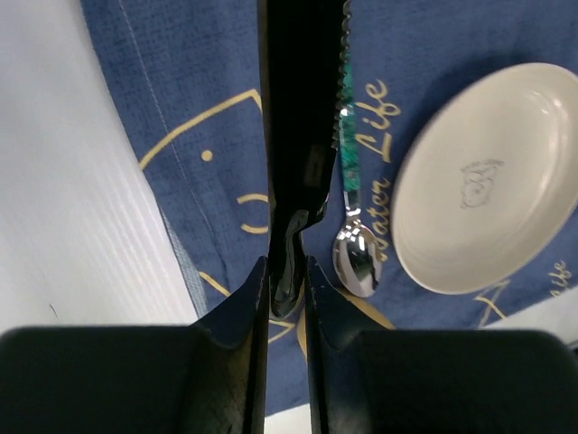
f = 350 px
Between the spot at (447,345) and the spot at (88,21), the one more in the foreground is the spot at (447,345).
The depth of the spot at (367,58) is 22.6 cm.
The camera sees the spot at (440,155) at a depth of 27.6 cm.
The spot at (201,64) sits 19.6 cm from the camera.
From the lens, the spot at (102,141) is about 20.1 cm away.
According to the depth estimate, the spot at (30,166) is 19.6 cm from the camera.
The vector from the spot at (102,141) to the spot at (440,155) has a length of 23.8 cm.
